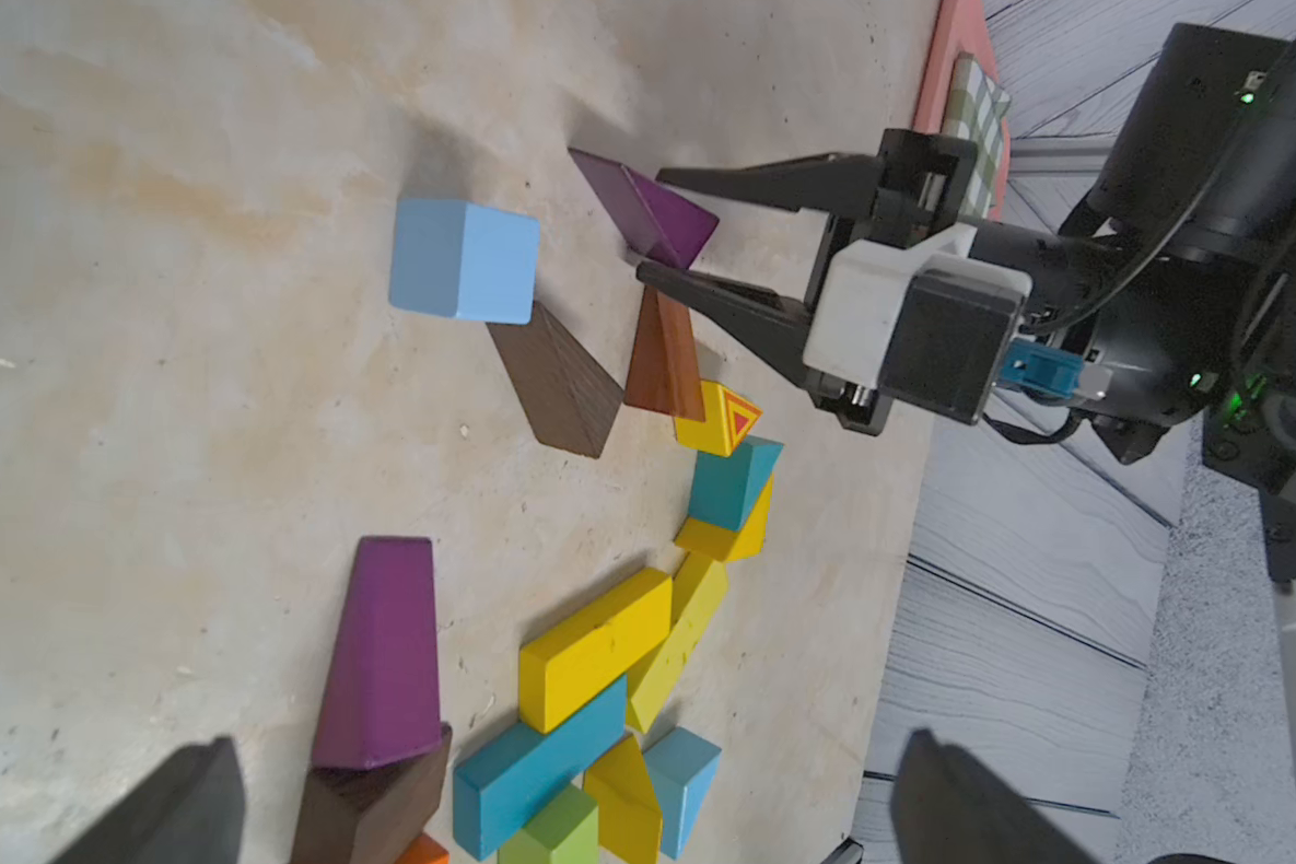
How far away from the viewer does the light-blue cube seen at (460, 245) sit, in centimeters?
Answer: Roughly 19.8 cm.
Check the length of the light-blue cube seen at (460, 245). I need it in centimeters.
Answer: My estimate is 4.2 cm.
